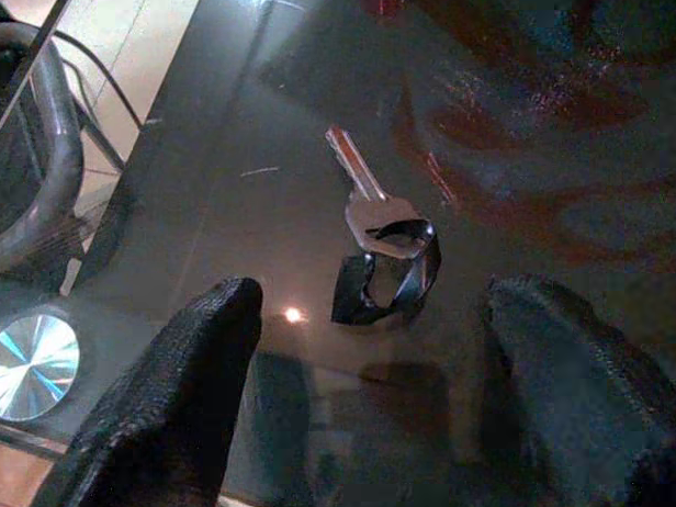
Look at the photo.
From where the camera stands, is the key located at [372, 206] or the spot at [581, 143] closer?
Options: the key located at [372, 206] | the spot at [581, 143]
the key located at [372, 206]

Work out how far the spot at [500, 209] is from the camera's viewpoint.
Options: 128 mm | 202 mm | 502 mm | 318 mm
128 mm

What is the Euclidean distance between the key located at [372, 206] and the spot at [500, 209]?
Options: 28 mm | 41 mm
41 mm

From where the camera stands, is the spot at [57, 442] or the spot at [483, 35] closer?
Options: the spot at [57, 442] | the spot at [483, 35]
the spot at [57, 442]

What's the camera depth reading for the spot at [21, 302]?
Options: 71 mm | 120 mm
120 mm

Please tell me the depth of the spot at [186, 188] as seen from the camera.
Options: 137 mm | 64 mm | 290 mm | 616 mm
137 mm

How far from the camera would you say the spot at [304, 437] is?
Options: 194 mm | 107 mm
107 mm

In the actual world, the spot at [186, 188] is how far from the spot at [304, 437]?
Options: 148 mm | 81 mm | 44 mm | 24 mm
81 mm

